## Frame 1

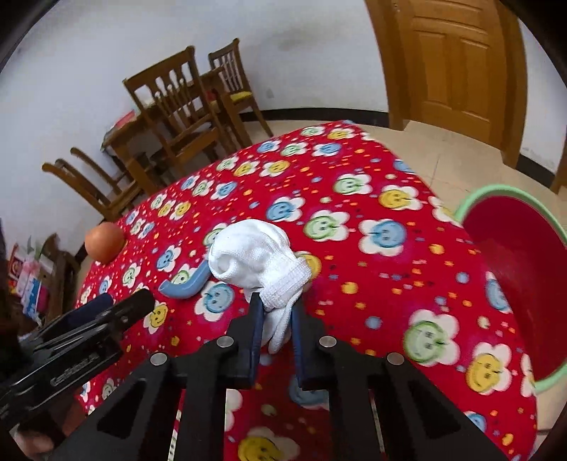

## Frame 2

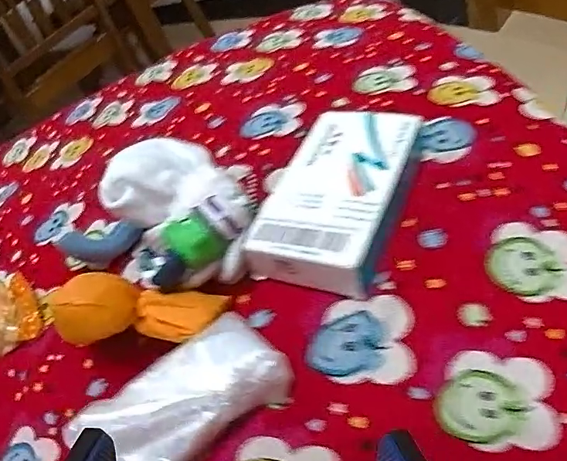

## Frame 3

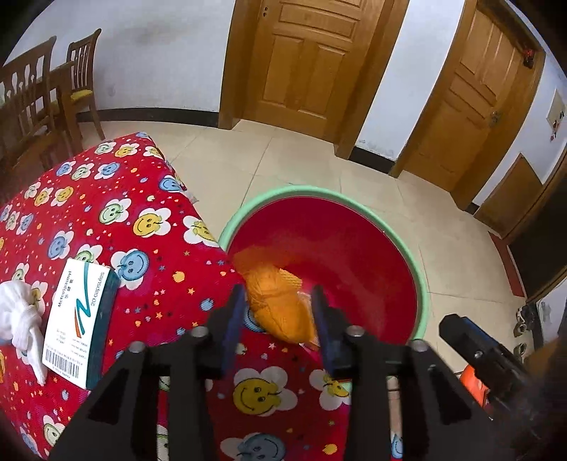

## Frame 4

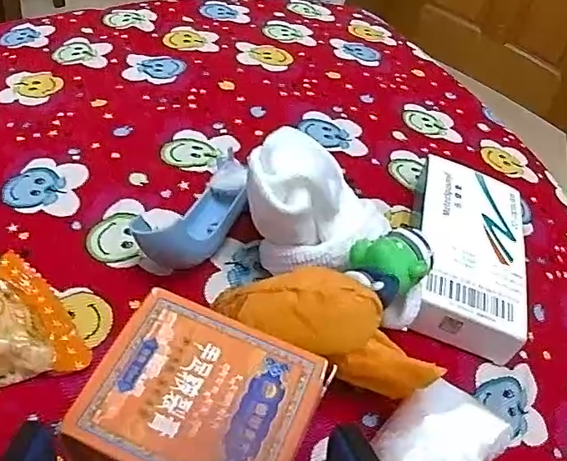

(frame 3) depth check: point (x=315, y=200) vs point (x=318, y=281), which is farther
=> point (x=318, y=281)
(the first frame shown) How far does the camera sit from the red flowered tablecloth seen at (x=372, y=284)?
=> 0.137 metres
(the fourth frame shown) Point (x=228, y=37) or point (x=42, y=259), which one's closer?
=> point (x=42, y=259)
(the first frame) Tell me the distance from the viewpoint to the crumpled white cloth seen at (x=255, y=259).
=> 0.119 metres
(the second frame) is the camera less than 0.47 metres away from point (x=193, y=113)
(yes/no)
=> yes
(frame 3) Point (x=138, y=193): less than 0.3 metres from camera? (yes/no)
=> yes
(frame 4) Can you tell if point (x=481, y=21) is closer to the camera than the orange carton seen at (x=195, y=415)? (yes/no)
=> no
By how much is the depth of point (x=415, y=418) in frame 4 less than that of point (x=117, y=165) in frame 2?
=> 0.061 metres
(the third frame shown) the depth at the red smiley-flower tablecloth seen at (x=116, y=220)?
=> 0.163 metres
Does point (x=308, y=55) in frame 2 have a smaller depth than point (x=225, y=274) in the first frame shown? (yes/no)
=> no
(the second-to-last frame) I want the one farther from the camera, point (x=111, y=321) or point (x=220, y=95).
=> point (x=220, y=95)
